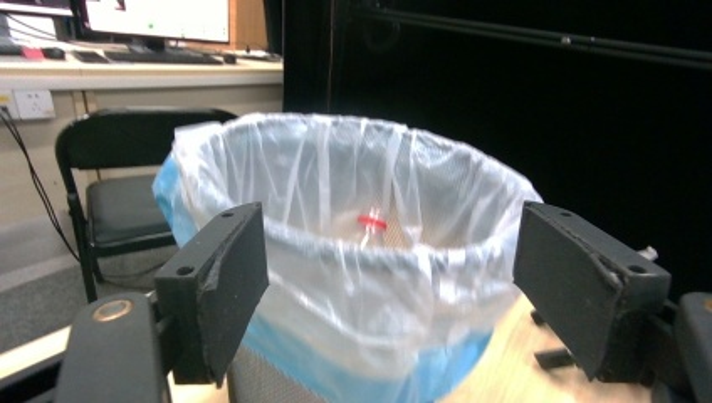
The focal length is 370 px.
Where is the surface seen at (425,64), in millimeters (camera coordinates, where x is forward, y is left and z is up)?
(1414, -270, 533)

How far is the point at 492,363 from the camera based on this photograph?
46.1 cm

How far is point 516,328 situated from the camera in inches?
20.72

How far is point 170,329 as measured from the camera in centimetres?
6.3

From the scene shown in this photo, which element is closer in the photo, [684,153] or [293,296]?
[293,296]

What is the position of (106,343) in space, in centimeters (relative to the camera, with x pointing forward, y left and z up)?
(5.4, 3.8, -2.1)

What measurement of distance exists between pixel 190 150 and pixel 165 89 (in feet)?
4.675

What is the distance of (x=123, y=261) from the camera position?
146.5 centimetres

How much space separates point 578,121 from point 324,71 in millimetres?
991

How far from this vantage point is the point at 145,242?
1.005 m

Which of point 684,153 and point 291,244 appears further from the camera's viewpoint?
point 684,153

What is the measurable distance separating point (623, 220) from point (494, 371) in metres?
0.985

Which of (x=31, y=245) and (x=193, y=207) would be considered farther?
(x=31, y=245)

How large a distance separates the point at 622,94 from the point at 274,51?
5.858 ft

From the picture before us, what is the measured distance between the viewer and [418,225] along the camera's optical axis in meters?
0.362

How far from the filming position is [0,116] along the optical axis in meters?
1.079

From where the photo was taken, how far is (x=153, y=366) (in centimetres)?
5.1

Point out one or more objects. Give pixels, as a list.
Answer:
- clear liner [353, 219]
